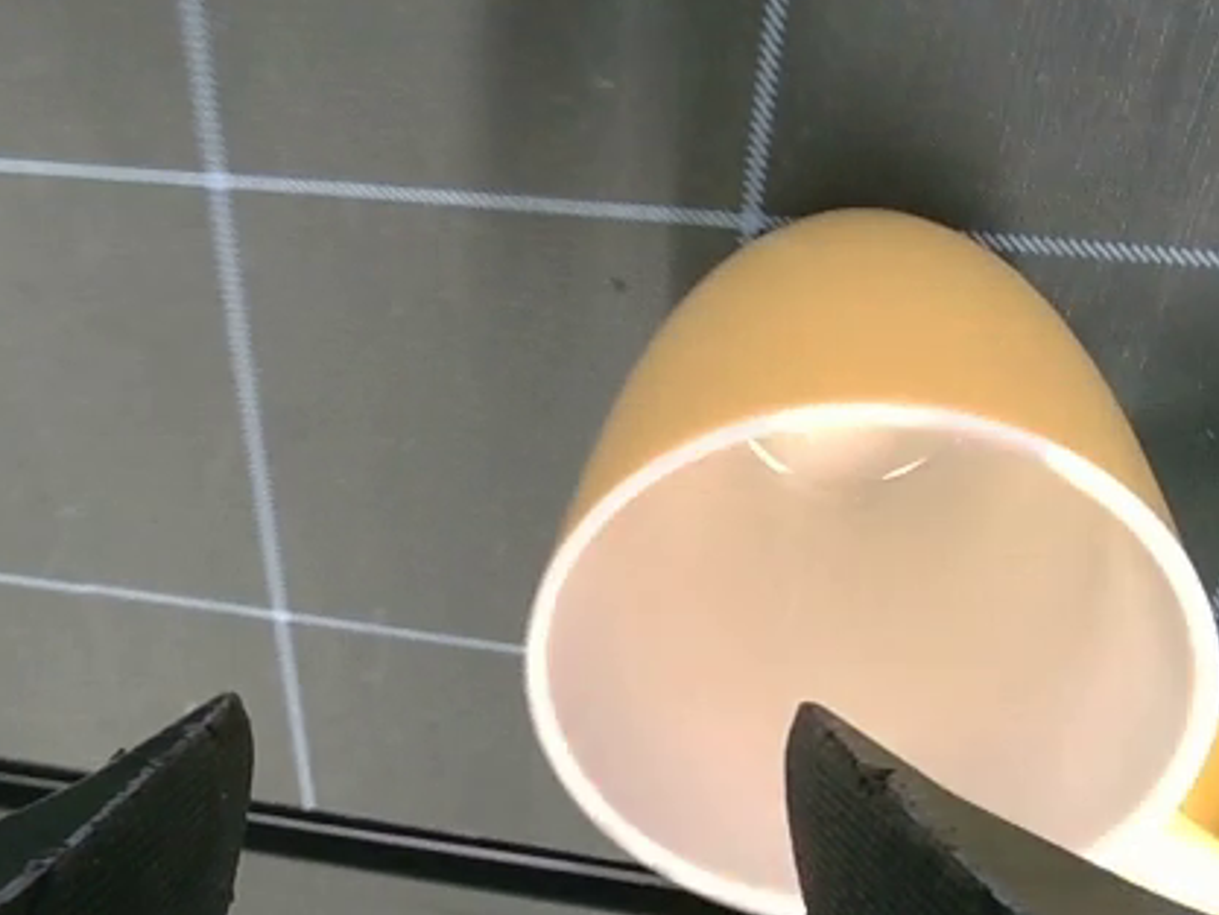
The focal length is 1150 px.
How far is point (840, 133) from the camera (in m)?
0.197
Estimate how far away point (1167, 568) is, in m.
0.121
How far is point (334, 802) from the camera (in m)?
0.329
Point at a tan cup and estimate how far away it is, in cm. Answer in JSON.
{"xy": [872, 501], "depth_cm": 22.1}
